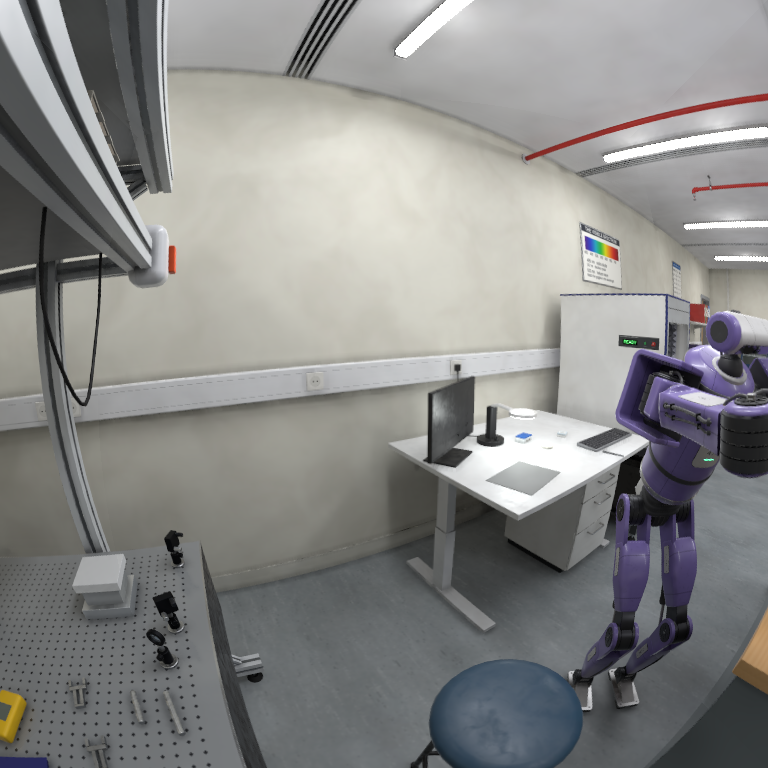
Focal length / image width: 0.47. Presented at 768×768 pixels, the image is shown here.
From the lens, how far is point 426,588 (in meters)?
1.722

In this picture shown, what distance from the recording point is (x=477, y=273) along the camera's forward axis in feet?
7.011

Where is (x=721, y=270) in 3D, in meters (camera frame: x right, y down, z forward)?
(7.072, -2.378, 5.042)

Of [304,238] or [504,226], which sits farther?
[504,226]

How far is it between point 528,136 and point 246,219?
79.91 inches

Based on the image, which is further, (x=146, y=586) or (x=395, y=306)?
(x=395, y=306)

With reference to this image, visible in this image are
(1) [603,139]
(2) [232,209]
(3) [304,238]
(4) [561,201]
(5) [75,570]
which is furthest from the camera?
(4) [561,201]

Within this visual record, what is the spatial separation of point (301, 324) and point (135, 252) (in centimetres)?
114.5

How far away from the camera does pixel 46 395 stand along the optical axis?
2.212 feet

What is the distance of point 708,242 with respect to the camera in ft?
11.936

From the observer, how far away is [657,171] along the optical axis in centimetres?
210.5

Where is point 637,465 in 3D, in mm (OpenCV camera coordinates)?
(1598, 514, 1875)

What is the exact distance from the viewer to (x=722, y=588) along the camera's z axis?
3.847ft

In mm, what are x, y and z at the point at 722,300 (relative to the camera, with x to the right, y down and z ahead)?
(7086, -1748, 5151)

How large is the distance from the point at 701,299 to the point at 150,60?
7.997 m

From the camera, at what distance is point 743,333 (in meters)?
0.454

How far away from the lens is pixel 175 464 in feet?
4.813

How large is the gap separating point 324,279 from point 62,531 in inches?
72.87

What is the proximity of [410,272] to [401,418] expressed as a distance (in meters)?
0.804

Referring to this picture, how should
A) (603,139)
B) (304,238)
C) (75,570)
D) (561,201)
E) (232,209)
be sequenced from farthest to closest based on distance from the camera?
(561,201) > (603,139) > (304,238) > (232,209) > (75,570)

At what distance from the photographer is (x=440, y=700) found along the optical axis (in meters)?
0.484

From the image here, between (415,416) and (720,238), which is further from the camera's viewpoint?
(720,238)

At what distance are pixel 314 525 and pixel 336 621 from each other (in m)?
0.544
